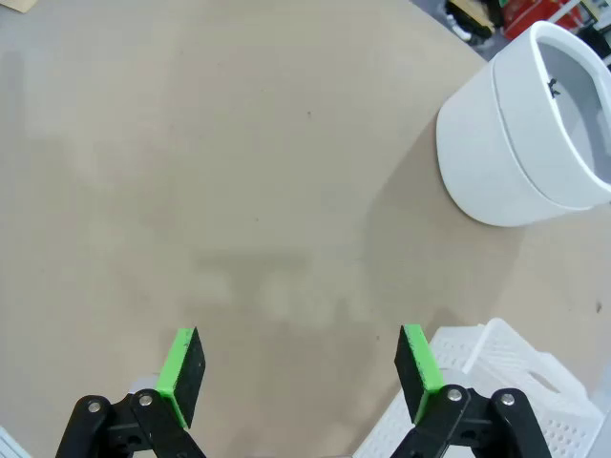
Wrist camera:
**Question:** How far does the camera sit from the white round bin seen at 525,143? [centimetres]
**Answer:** 18.3cm, roughly.

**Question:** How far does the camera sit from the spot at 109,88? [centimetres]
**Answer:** 24.4cm, roughly.

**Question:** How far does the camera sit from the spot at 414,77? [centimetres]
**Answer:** 29.6cm, roughly.

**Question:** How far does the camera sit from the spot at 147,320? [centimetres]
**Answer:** 22.9cm, roughly.

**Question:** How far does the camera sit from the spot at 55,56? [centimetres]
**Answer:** 23.7cm, roughly.

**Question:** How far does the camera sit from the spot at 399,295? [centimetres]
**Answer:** 26.4cm, roughly.

